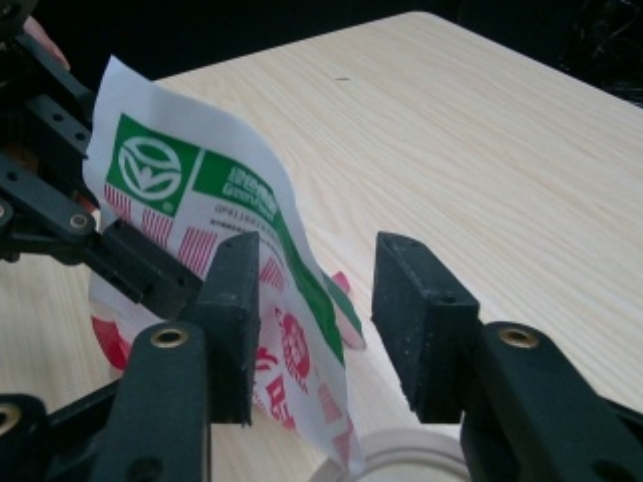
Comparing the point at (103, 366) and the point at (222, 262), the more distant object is the point at (103, 366).
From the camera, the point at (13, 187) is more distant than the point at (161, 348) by 55 mm.
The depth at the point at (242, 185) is 114 mm.
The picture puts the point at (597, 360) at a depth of 268 mm.
